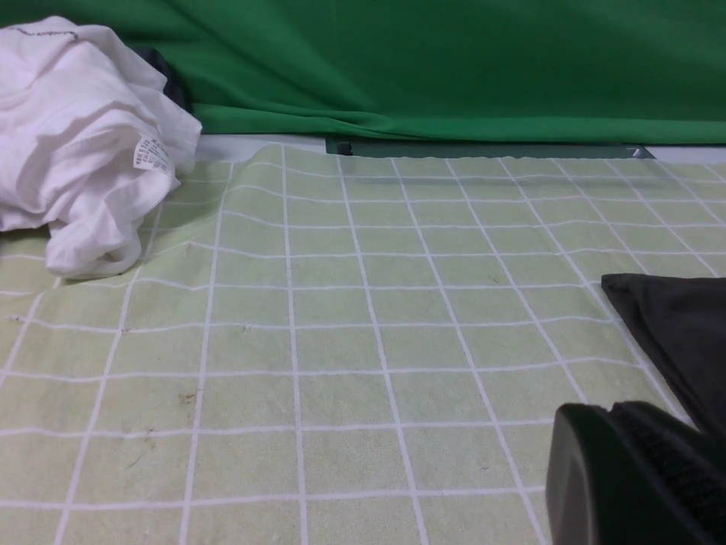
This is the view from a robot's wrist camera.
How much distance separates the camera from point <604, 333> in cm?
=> 40.0
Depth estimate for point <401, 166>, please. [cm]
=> 57.9
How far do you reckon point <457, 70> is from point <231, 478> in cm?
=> 41.4
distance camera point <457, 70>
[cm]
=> 58.1
